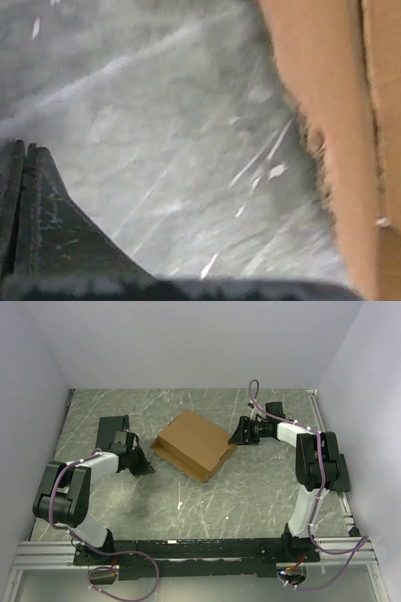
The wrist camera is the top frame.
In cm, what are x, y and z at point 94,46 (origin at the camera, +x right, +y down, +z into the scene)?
(-2.5, -2.5, 14.4)

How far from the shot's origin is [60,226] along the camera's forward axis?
9.3cm

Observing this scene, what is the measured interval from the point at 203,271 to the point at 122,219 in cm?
6.3

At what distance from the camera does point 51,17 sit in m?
0.131

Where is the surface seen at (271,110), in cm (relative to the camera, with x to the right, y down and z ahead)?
(2.2, -1.3, 20.9)

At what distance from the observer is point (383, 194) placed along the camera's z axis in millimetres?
272

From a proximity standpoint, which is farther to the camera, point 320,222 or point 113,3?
point 320,222

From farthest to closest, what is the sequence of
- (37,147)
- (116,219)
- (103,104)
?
(116,219)
(103,104)
(37,147)

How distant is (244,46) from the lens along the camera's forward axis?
181 mm

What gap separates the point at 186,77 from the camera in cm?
17.2

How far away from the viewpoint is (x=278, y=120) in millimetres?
215

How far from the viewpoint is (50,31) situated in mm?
133

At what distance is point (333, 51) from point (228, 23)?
0.028 meters

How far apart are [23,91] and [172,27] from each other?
0.043m

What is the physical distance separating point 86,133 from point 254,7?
58 mm

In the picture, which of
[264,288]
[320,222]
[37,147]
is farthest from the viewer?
[320,222]

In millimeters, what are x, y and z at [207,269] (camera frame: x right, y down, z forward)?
(1, 44, 243)

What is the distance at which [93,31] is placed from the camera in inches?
5.55

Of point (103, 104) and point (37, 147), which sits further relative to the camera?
point (103, 104)

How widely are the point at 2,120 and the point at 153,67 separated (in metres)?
0.043

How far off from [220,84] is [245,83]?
1.1cm

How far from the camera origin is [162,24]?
0.155 meters

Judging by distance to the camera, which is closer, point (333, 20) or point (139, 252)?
point (333, 20)
